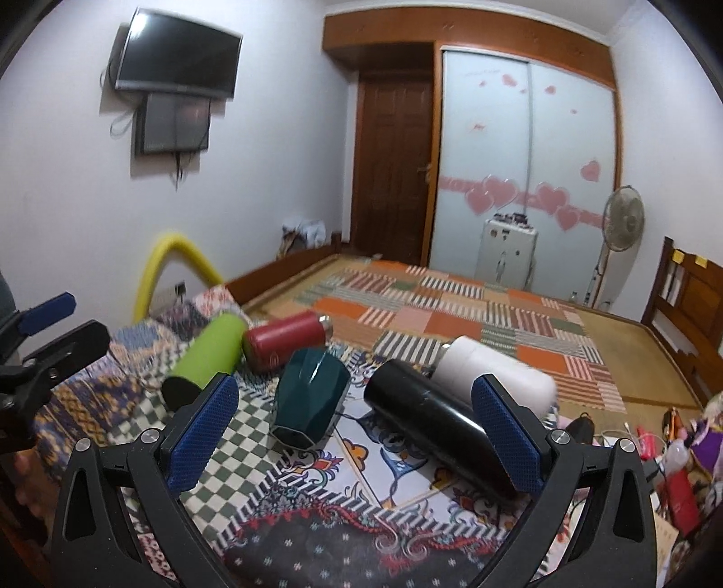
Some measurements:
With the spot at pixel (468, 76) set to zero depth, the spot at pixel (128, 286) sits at -0.51m.
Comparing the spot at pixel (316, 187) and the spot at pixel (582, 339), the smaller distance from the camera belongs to the spot at pixel (582, 339).
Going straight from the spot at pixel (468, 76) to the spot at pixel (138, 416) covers 2.48m.
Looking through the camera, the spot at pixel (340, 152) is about 2.57m away.
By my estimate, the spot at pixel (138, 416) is 0.22m from the camera.
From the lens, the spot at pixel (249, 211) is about 1.64m away.
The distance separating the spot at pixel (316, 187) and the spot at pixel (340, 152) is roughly 0.58m.
